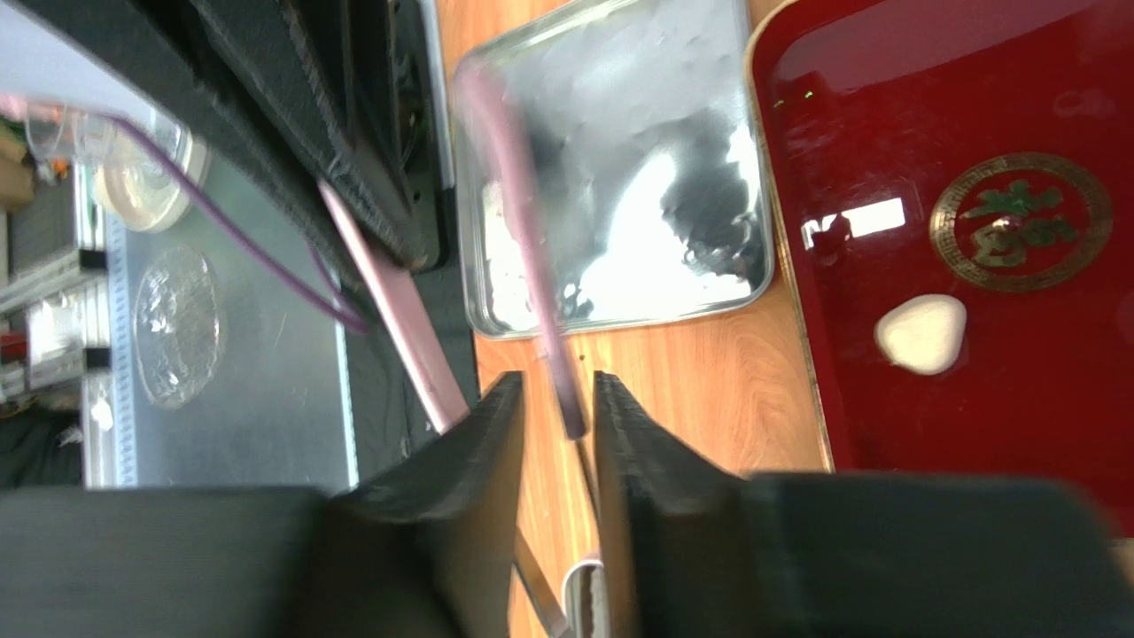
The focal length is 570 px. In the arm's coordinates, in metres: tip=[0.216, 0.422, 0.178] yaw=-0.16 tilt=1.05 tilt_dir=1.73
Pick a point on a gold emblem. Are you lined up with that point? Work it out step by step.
Gold emblem: pixel (1021, 222)
Where the gripper would land if lowered straight down: (711, 373)
Error right in the picture ≈ 0.128 m
Error up in the picture ≈ 0.060 m
Picture right, in the arm's axes = (cos(yaw), sin(yaw)) = (cos(-0.16), sin(-0.16)) = (0.987, -0.159)
Picture up, in the arm's axes = (-sin(yaw), cos(yaw)) = (0.159, 0.987)
Move = error right × picture right + error up × picture up = 0.128 × (0.987, -0.159) + 0.060 × (0.159, 0.987) = (0.136, 0.039) m
New position = tip + move = (0.216, 0.422) + (0.136, 0.039) = (0.352, 0.461) m
Length of the move = √(0.136² + 0.039²) = 0.141 m
Lined up (within 0.02 m)? 0.141 ≥ 0.02, so no
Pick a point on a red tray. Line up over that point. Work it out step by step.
Red tray: pixel (943, 107)
Where the gripper would land if lowered straight down: (711, 373)
Error right in the picture ≈ 0.104 m
Error up in the picture ≈ 0.112 m
Picture right, in the arm's axes = (cos(yaw), sin(yaw)) = (cos(-0.16), sin(-0.16)) = (0.987, -0.159)
Picture up, in the arm's axes = (-sin(yaw), cos(yaw)) = (0.159, 0.987)
Move = error right × picture right + error up × picture up = 0.104 × (0.987, -0.159) + 0.112 × (0.159, 0.987) = (0.120, 0.094) m
New position = tip + move = (0.216, 0.422) + (0.120, 0.094) = (0.336, 0.516) m
Length of the move = √(0.120² + 0.094²) = 0.152 m
Already lined up (within 0.02 m)? 0.152 ≥ 0.02, so no
